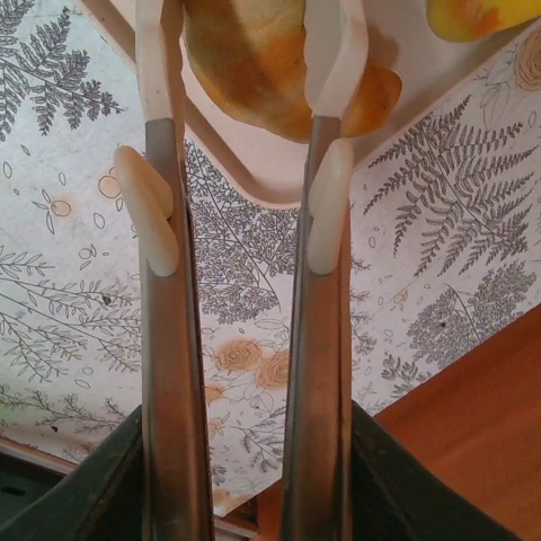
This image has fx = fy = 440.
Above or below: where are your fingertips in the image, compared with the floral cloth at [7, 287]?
Below
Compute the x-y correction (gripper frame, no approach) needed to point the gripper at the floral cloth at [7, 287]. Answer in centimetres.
Left by 11.4 cm; down by 3.0 cm
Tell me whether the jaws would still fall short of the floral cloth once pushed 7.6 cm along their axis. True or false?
True
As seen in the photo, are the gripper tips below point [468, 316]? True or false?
True
